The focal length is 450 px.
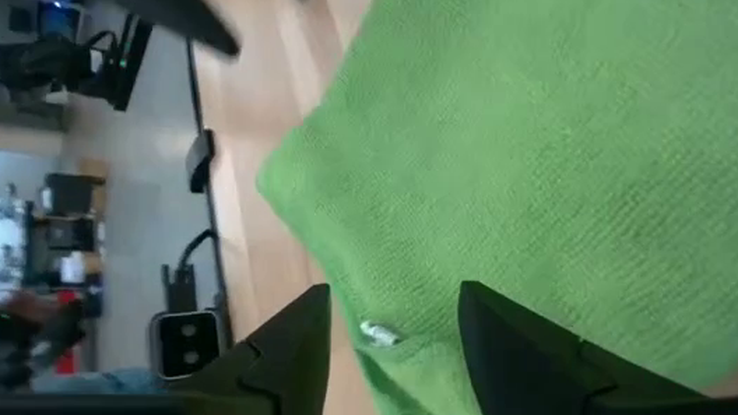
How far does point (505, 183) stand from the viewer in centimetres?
14.6

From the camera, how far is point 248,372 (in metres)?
0.062

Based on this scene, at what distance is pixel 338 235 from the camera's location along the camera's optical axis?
185 mm

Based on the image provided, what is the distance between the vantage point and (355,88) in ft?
0.644

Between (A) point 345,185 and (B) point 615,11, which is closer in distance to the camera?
(B) point 615,11

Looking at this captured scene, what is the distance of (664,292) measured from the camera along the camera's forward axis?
11.2 centimetres

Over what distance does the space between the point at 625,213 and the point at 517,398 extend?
6.8cm

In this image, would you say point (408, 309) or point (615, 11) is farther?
point (408, 309)

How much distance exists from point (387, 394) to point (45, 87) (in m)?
0.646

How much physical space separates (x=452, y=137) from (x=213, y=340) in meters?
0.226

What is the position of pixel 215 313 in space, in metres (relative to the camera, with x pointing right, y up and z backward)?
(-0.108, -0.075, -0.311)

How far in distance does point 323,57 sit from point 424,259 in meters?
0.135

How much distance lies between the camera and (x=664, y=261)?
113mm

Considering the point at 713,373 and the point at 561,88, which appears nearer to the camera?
the point at 713,373

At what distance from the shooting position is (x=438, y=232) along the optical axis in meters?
0.160

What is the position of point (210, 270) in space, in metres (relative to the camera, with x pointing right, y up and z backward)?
(-0.123, -0.049, -0.342)

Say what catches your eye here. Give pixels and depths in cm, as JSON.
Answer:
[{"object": "small white tag", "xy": [378, 334], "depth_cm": 15.8}]

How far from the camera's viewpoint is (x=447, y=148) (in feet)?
0.537
